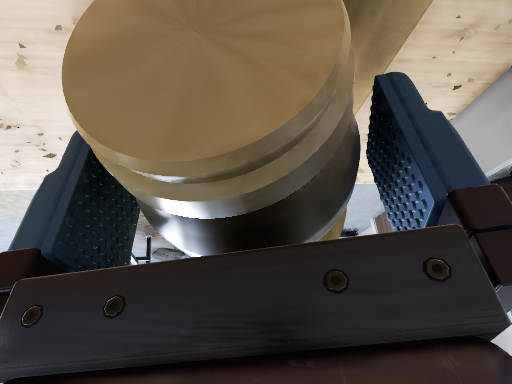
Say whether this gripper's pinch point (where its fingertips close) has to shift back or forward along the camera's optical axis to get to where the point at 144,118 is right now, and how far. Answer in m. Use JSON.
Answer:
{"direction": "back", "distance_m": 0.064}

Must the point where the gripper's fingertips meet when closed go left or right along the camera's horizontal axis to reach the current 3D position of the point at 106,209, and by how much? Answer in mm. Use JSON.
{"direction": "left", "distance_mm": 46}

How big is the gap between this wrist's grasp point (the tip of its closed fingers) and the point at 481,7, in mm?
117

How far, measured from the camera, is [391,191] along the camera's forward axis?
0.353ft

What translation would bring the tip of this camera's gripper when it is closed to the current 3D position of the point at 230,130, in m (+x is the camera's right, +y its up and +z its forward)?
(0.001, -0.009, -0.068)

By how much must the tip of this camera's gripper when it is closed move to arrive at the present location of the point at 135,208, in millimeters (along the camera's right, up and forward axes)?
(-43, -26, 6)

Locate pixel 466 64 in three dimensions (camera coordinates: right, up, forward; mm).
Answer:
(108, 65, 174)

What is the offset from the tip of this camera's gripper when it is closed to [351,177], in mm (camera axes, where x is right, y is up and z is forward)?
(34, -15, -28)

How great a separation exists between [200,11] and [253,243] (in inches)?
2.30

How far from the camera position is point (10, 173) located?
0.761 ft

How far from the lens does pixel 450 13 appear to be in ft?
0.474

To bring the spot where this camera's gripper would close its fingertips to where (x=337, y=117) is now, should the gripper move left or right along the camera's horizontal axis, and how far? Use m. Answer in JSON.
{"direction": "right", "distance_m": 0.023}

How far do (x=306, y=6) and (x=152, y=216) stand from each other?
68mm

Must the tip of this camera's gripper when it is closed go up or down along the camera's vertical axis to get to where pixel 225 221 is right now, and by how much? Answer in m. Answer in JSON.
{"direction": "down", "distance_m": 0.027}

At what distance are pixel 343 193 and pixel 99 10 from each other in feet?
0.260

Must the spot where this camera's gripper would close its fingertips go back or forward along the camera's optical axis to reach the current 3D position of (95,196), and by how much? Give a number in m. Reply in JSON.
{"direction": "back", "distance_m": 0.019}

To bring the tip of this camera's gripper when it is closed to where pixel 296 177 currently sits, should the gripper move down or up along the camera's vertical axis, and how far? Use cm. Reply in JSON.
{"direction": "down", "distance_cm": 1.7}

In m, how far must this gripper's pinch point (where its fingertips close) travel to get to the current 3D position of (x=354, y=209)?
3.066

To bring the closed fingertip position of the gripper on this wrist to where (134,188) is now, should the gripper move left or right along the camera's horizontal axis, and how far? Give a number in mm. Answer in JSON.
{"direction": "left", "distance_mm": 21}

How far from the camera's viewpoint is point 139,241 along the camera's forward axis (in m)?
3.349
